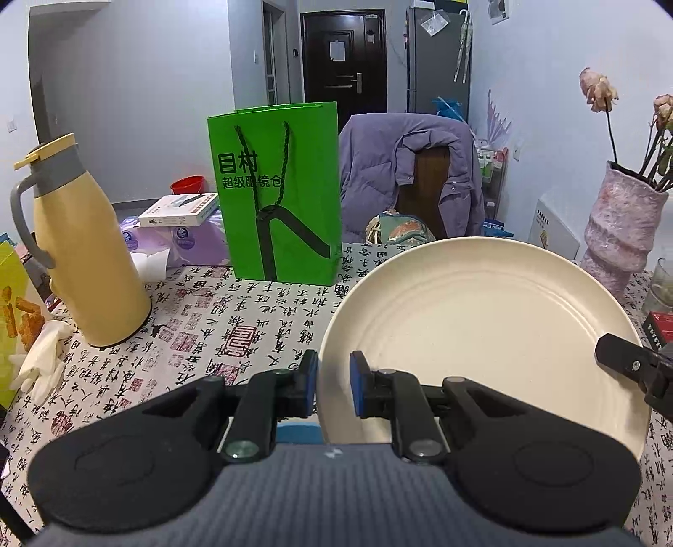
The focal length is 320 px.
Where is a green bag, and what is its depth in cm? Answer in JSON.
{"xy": [274, 156], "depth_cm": 39.2}
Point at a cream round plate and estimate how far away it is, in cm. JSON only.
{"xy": [508, 316], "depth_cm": 18.6}
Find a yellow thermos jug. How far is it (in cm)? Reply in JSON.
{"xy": [80, 245], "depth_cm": 30.8}
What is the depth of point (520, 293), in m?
0.19
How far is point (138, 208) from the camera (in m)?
2.90
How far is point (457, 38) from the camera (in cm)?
197.8
